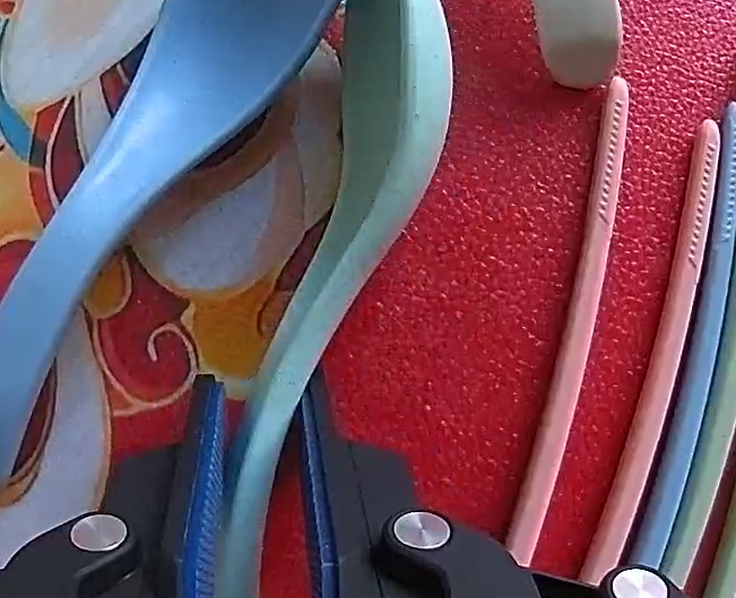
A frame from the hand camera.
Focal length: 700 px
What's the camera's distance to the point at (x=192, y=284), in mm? approx. 136 mm
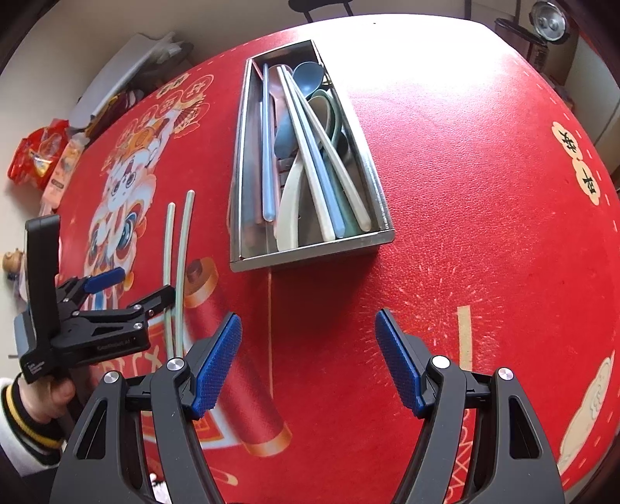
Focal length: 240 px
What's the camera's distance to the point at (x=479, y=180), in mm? approx. 148 mm
